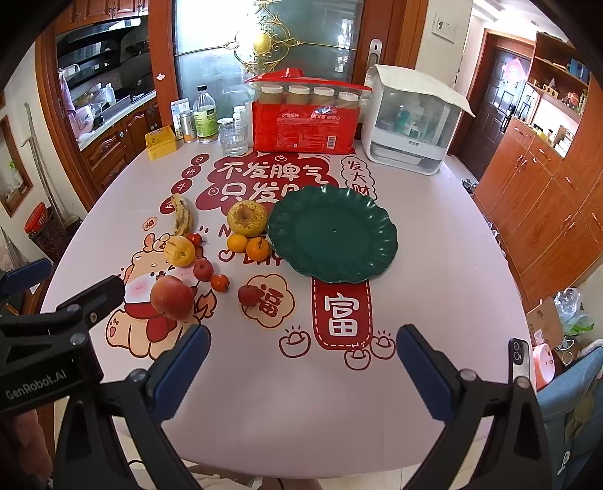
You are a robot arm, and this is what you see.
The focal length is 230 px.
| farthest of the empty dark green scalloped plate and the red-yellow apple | empty dark green scalloped plate |
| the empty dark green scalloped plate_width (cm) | 23.6 |
